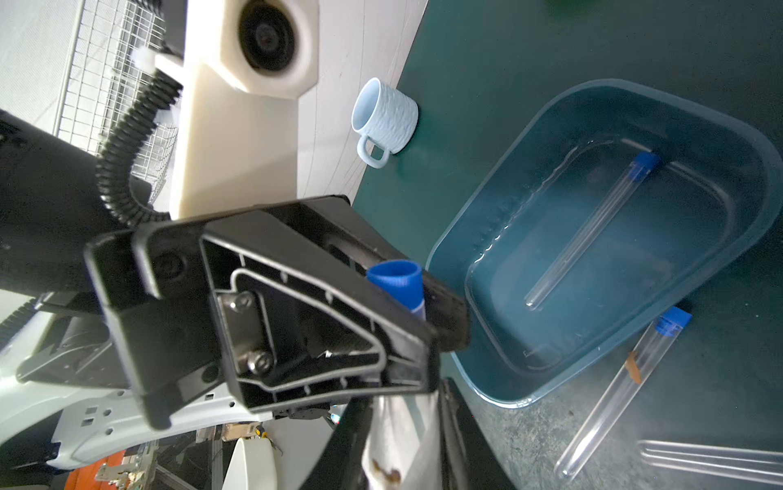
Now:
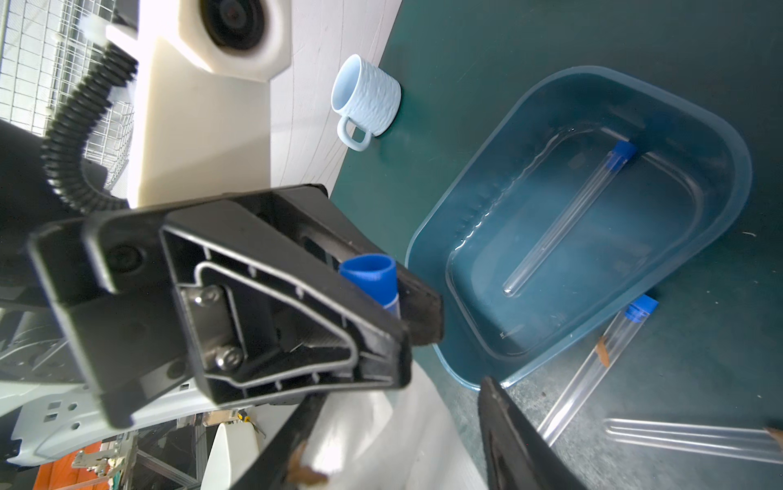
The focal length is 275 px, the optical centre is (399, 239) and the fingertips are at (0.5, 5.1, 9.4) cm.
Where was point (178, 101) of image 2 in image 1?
[217, 119]
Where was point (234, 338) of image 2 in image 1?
[265, 343]
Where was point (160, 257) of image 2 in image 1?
[200, 264]
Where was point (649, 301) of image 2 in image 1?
[681, 314]
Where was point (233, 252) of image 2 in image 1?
[267, 259]
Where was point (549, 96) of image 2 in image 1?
[567, 109]
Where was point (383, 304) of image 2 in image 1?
[410, 309]
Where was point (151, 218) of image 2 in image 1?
[192, 228]
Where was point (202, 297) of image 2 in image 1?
[236, 303]
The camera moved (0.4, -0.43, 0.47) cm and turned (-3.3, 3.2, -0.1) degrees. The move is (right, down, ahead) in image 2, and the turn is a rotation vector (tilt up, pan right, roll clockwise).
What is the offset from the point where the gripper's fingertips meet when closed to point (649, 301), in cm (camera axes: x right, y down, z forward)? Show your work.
In image 1: (681, 314)
Lens distortion: small
Corrected for the turn = (681, 314) rotated by (3.3, -3.2, 0.1) degrees = (648, 294)
Disparity in y = 294 - 301 = -7 px, too small to triangulate
Depth by eye ≈ 20.1 cm
Right of the camera ≈ 18.3 cm
Down from the camera ≈ 4.2 cm
From the fingertips = (right, down, depth) - fingertips = (18.3, 4.2, 20.1) - (0.5, 5.1, 9.4) = (17.8, -0.9, 10.7) cm
Between the fingers? no
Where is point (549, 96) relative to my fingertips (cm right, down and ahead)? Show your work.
In image 1: (567, 109)
Lens distortion: small
Corrected for the turn = (567, 109) rotated by (3.3, -3.2, 0.1) degrees = (551, 94)
Disparity in x = 551 - 549 = 2 px, too small to triangulate
Depth by eye ≈ 23.5 cm
Right of the camera ≈ 12.8 cm
Down from the camera ≈ -11.4 cm
From the fingertips = (right, down, depth) - fingertips = (12.8, -11.4, 23.5) - (0.5, 5.1, 9.4) = (12.3, -16.5, 14.1) cm
Between the fingers? no
